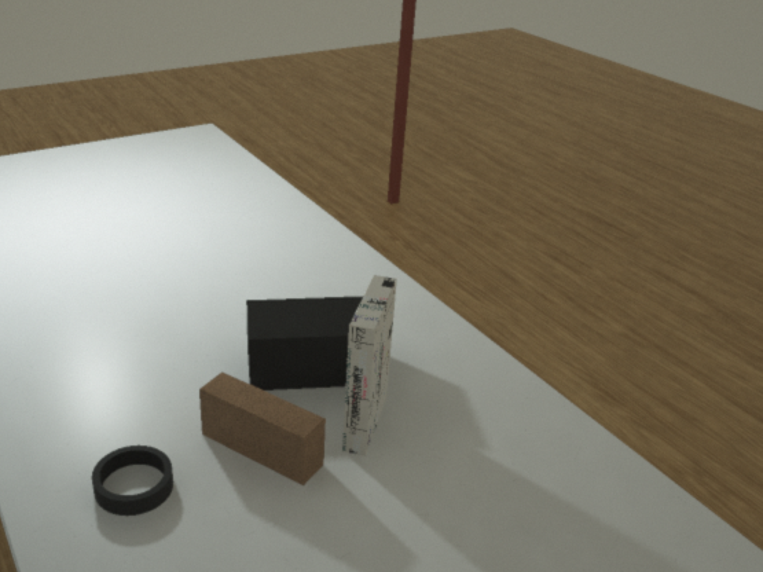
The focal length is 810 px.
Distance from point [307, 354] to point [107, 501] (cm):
33
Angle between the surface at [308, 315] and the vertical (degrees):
90
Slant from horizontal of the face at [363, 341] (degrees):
90
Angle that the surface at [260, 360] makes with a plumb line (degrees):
0
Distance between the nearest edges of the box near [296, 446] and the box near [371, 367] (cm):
3
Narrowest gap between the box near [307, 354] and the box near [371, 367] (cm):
2
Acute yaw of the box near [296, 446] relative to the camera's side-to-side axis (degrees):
30
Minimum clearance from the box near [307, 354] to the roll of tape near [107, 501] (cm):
18
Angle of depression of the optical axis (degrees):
30
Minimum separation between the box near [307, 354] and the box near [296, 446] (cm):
6
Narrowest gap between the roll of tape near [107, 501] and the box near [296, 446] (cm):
7
